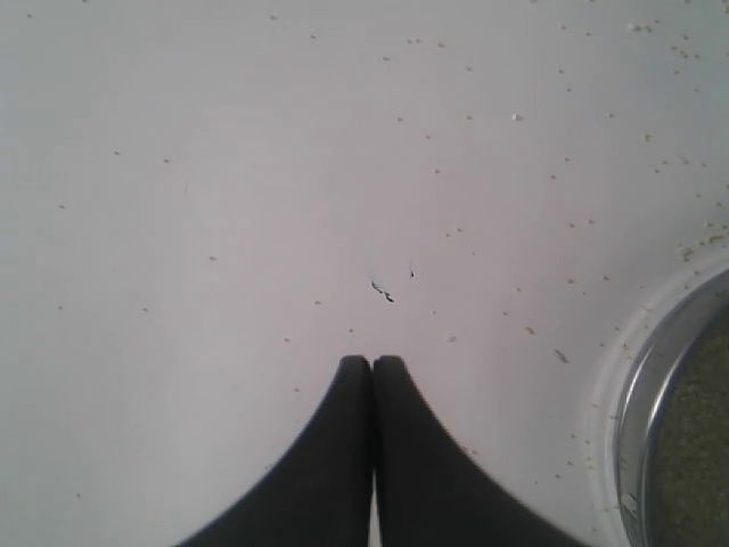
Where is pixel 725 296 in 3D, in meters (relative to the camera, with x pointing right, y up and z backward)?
(0.161, -0.022, -0.252)

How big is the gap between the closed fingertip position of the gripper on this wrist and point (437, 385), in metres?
0.157

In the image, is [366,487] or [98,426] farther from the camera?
[98,426]

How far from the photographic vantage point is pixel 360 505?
6.9 centimetres

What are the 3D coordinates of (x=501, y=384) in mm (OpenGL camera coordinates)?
(66, -65, -267)

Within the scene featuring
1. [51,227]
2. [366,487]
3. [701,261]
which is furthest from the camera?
[51,227]

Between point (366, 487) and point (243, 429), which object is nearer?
point (366, 487)

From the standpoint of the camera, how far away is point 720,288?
0.853 ft

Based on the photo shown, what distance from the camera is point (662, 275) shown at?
26.3 centimetres

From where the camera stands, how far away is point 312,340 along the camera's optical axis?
0.273m

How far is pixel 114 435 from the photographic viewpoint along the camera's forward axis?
0.915 ft

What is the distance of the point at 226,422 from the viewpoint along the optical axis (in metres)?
0.275

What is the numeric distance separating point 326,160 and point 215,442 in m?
0.148

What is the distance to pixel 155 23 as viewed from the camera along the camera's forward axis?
28.2 cm

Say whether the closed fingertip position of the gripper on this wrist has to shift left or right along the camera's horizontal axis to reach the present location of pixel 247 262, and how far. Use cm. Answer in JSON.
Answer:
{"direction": "left", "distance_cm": 5.8}

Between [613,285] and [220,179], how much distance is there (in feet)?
0.640

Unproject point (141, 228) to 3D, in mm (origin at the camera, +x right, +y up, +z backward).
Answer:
(-110, 10, -280)

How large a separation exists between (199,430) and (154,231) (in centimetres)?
10.0

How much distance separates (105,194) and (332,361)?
0.460 ft

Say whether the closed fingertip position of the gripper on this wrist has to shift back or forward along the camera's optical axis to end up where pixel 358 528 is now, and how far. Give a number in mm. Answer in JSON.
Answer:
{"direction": "back", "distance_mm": 57}

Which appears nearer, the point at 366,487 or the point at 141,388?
the point at 366,487

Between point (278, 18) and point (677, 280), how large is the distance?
22.7 centimetres

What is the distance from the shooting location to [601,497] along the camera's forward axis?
0.862 feet

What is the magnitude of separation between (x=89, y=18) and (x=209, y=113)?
0.256 ft

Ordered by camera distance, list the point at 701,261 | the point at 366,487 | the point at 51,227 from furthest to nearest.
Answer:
the point at 51,227 → the point at 701,261 → the point at 366,487

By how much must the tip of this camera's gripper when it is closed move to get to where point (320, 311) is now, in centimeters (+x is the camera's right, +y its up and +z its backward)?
(-2.2, 0.1, -15.4)

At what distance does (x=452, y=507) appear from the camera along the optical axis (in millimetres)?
66
